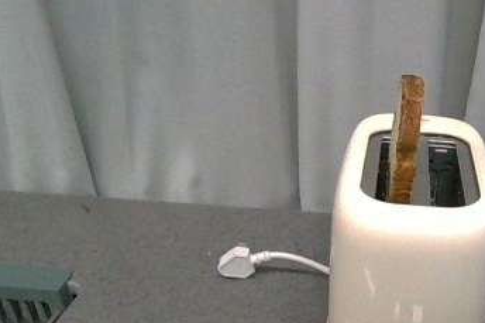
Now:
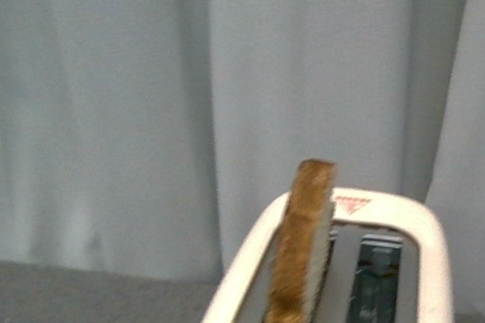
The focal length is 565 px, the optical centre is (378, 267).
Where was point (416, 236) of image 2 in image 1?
[465, 138]
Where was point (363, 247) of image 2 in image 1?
[429, 148]
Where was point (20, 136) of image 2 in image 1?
[145, 95]
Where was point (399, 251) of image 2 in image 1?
[454, 149]
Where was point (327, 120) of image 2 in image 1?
[387, 71]
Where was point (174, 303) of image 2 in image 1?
[266, 222]
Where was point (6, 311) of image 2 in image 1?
[139, 230]
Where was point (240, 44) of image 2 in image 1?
[322, 16]
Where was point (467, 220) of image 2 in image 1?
out of view
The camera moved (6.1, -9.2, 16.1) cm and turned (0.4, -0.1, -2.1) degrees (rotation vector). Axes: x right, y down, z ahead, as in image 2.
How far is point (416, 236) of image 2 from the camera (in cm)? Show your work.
In image 1: (465, 138)
Lens distortion: small
With the camera's turn undone = (465, 138) rotated by (-0.4, 0.1, 2.1) degrees = (470, 145)
Parallax in y = 145 - 236 = -91 px
Pixels from centre = 145 - 267 = -122 px
Depth = (focal length * move down - pixels from centre * move ahead) / parallax = (565 * (-9.2) - (-122) * 16.1) / (-91) = (-5198 - (-1964.2)) / (-91) = -3233.8 / (-91) = 35.5 cm
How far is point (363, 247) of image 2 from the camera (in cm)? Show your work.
In image 1: (429, 148)
Lens distortion: small
With the camera's turn undone = (429, 148) rotated by (-0.4, 0.1, 2.1) degrees = (434, 154)
Parallax in y = 154 - 247 = -93 px
Pixels from centre = 154 - 267 = -113 px
Depth = (focal length * move down - pixels from centre * move ahead) / parallax = (565 * (-9.2) - (-113) * 16.1) / (-93) = (-5198 - (-1819.3)) / (-93) = -3378.7 / (-93) = 36.3 cm
